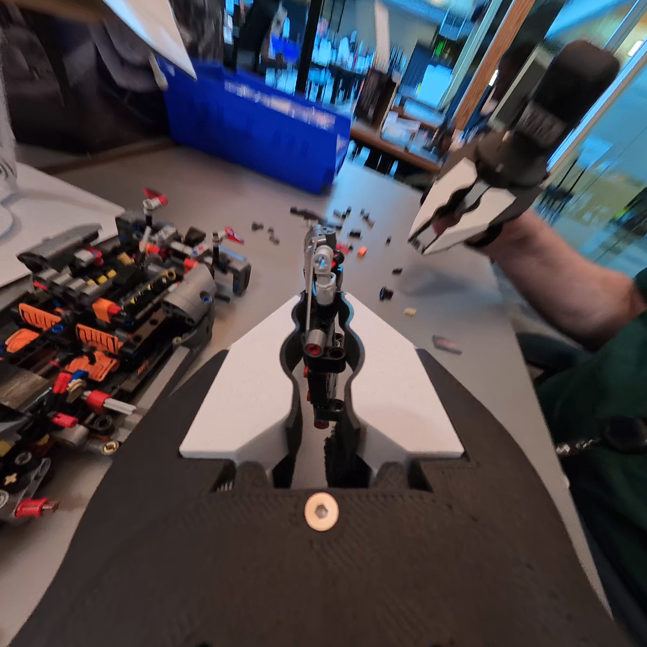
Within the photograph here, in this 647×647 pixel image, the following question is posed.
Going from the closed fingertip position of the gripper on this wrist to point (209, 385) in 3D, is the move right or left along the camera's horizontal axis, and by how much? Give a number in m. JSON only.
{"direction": "left", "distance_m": 0.034}

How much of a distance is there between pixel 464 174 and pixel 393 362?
27.1cm

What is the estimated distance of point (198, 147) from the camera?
46.4 cm

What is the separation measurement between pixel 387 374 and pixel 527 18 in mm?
7742

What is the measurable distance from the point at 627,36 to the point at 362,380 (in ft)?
19.291

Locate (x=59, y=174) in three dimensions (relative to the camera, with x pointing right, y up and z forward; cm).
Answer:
(-29.7, 16.8, 30.6)

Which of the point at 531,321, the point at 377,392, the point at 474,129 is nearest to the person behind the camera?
the point at 377,392

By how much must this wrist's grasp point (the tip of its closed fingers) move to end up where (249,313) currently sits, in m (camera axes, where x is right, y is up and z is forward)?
(-0.068, -0.006, 0.097)

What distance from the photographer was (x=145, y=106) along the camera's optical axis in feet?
1.330

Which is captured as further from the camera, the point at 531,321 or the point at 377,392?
the point at 531,321

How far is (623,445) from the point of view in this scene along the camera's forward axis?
0.744ft

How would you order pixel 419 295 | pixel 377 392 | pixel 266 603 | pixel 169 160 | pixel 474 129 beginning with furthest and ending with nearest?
pixel 474 129
pixel 169 160
pixel 419 295
pixel 377 392
pixel 266 603

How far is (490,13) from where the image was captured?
4517mm

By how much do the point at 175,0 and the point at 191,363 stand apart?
0.545 m

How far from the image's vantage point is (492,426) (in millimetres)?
68

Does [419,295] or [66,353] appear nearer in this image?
[66,353]

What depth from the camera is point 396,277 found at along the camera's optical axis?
37.2 centimetres

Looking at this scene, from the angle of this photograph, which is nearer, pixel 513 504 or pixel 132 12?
pixel 513 504

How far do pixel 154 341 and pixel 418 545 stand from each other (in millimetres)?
197

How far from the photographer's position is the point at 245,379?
0.269 ft

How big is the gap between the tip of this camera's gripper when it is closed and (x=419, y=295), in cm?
24.3

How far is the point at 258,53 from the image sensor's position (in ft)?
6.846

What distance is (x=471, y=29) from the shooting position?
473.0 cm

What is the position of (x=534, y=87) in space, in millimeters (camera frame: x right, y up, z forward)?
(1035, 1161, 1333)

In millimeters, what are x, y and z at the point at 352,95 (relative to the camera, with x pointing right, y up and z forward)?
(496, 3934, 4678)

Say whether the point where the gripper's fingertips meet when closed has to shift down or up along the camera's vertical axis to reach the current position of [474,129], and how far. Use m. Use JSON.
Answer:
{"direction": "up", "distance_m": 1.184}

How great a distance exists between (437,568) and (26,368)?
0.644ft
